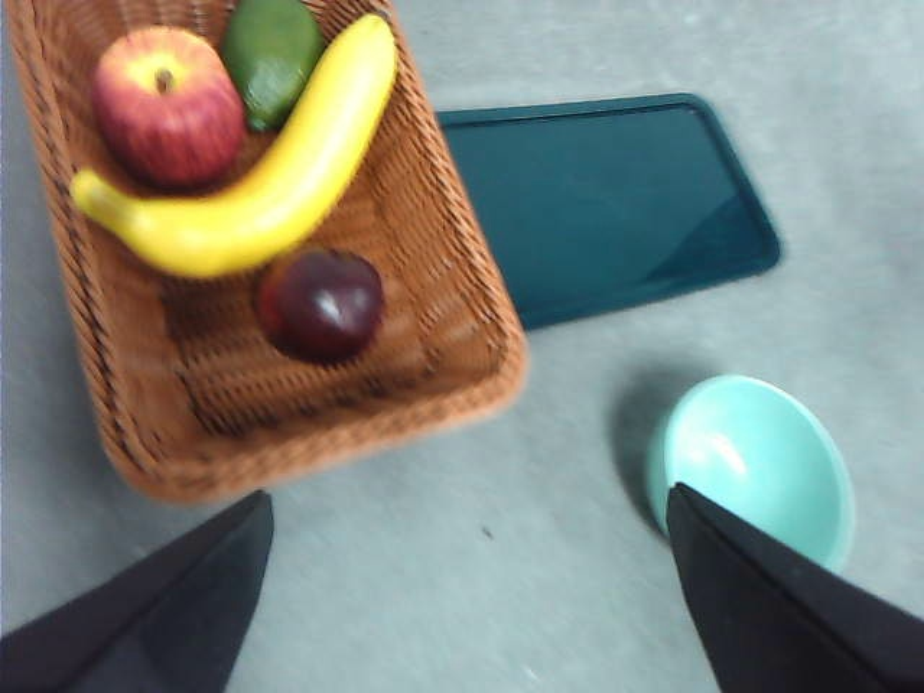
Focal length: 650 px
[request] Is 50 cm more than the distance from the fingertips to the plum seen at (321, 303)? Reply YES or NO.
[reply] YES
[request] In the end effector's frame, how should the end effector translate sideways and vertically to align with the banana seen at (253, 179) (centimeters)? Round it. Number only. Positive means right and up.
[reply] -11, 3
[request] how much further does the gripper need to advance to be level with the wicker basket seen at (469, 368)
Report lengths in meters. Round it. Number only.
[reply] 0.22
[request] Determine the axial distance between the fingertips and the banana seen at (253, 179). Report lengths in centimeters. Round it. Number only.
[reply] 24
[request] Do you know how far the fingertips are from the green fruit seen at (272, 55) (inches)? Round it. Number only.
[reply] 12
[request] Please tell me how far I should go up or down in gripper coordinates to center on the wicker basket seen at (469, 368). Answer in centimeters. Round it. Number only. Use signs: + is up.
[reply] -6
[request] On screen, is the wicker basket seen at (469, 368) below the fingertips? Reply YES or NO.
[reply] NO
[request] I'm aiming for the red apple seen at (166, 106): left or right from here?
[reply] left
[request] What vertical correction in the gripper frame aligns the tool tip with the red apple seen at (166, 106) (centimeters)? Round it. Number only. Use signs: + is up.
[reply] 7
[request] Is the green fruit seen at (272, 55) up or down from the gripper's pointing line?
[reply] up
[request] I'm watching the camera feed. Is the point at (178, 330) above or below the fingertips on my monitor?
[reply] above
